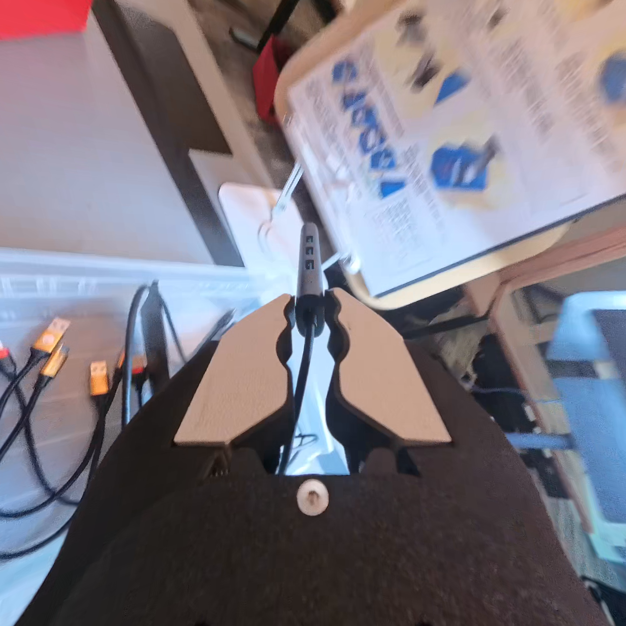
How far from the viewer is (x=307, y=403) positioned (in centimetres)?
30.2

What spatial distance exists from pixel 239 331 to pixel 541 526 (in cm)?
9.2

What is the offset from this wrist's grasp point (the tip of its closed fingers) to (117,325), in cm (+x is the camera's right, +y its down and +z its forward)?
(-20.6, 2.2, 13.4)

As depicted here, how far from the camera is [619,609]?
193.0 cm

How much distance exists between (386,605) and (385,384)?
4.6 cm

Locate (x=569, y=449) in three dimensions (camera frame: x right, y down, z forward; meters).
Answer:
(0.374, 0.198, 0.383)

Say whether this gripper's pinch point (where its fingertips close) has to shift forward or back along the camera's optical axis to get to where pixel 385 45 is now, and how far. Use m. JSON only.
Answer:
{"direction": "forward", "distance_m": 0.148}

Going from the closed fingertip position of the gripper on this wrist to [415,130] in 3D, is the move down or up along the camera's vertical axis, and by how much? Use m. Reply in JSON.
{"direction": "up", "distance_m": 0.195}

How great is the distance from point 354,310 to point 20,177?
36.7cm

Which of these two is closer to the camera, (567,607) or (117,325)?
(567,607)

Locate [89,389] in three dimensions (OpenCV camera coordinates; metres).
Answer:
(-0.210, 0.072, 0.247)

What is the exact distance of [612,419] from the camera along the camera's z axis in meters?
0.34

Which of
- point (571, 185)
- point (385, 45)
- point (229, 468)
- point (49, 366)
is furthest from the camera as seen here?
point (385, 45)

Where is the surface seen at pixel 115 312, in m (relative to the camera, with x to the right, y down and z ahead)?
(-0.210, -0.001, 0.279)

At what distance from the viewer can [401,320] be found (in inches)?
82.19

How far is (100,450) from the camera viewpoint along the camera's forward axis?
234 millimetres

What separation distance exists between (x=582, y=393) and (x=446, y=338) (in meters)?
2.59

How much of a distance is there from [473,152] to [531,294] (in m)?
2.75

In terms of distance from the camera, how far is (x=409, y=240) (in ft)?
1.01

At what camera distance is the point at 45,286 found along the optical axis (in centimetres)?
19.9

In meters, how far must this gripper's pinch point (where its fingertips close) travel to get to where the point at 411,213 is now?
0.22

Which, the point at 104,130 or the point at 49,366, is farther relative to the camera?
the point at 104,130

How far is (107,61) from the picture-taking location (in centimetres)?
36.1

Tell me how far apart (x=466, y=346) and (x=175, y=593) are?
3.56 m

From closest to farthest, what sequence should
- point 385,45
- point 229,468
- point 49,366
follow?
point 229,468 → point 49,366 → point 385,45

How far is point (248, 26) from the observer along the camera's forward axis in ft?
6.64

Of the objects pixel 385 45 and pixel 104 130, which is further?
pixel 104 130
